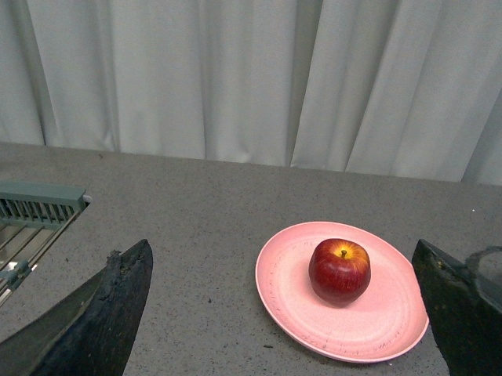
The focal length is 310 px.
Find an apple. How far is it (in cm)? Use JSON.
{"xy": [339, 266], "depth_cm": 37.1}
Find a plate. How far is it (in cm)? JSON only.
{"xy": [384, 323], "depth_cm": 38.9}
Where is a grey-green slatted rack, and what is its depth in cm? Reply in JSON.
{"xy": [37, 211], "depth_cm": 62.1}
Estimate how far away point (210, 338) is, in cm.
36.8
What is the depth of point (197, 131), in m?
0.714
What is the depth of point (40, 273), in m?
0.443
